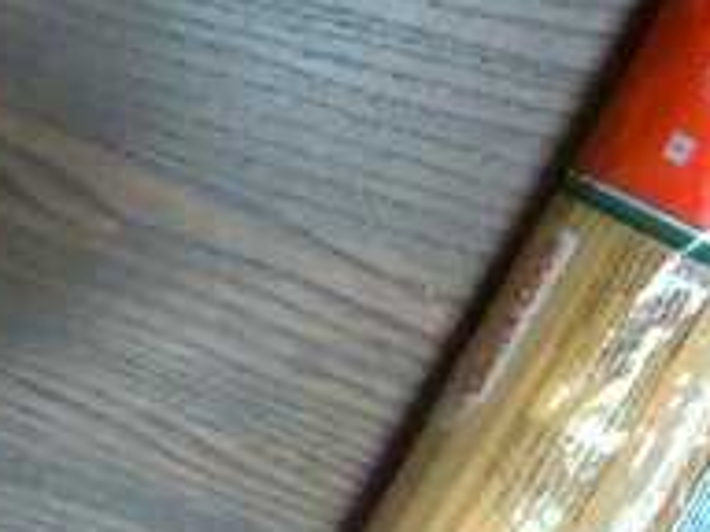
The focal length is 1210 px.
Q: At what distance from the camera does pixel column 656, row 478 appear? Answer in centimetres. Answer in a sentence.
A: It's 27.4 cm away.
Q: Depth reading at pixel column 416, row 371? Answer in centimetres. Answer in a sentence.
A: Pixel column 416, row 371 sits about 29.1 cm away.
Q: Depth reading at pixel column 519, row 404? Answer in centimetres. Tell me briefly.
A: 27.2 cm.
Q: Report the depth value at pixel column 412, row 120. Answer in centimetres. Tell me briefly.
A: Around 27.5 cm.
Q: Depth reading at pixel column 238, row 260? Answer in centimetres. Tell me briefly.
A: Depth: 27.2 cm.
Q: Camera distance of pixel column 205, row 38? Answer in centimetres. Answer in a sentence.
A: It's roughly 25.7 cm from the lens.
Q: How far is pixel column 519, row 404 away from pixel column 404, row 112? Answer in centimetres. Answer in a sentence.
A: I'd say 6.8 cm.
